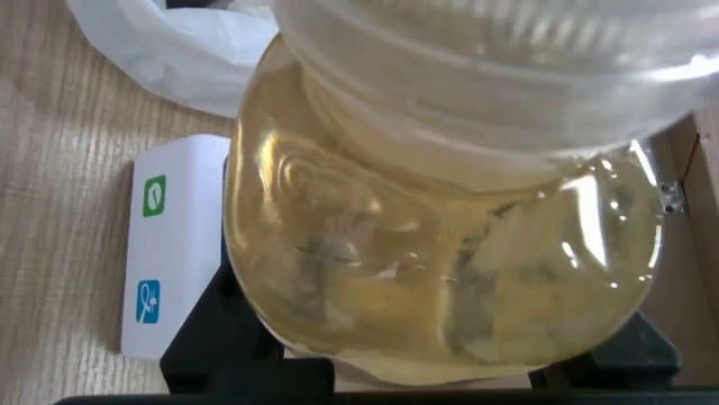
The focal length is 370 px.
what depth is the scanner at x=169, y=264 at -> 15.1 centimeters
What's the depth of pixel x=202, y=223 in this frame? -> 15.0 centimeters
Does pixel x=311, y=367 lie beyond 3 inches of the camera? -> no
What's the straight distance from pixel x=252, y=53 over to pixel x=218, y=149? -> 4.8 centimeters
